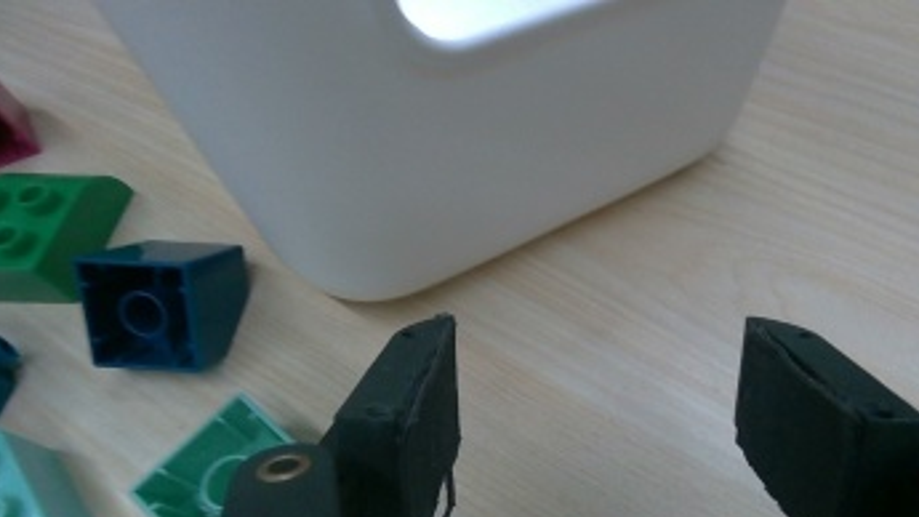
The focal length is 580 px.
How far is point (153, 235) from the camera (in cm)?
19.5
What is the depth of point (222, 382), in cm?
16.8
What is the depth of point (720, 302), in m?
0.184
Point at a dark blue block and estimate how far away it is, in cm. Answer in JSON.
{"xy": [161, 305], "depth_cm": 15.7}
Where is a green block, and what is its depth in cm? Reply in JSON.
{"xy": [35, 233], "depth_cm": 17.0}
